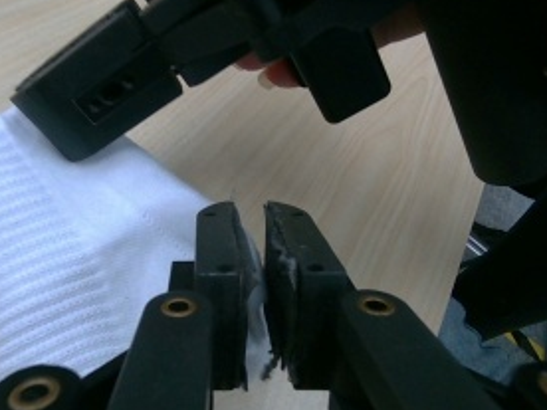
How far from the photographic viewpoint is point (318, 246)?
0.09m

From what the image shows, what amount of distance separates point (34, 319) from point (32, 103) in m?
0.05

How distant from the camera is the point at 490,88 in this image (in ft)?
0.41

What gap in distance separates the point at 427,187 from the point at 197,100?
13.5 cm

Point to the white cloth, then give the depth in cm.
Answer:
(42, 258), 8.4 cm

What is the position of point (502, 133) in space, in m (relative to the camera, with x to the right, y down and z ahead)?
(0.066, -0.021, 0.134)

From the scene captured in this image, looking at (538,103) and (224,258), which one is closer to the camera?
(224,258)

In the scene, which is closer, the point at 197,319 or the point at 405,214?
the point at 197,319

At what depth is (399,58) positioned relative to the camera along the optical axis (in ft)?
0.98

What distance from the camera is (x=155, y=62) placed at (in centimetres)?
9.7

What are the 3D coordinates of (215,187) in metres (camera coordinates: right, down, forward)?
(-0.025, -0.008, 0.181)

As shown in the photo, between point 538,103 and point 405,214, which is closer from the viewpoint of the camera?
point 538,103

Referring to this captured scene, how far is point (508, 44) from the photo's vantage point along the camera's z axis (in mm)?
116

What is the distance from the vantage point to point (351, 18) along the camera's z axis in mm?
84

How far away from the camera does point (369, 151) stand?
23.9cm

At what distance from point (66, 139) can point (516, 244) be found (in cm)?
35.8

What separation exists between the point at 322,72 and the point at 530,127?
0.218ft

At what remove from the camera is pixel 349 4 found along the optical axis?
83 mm
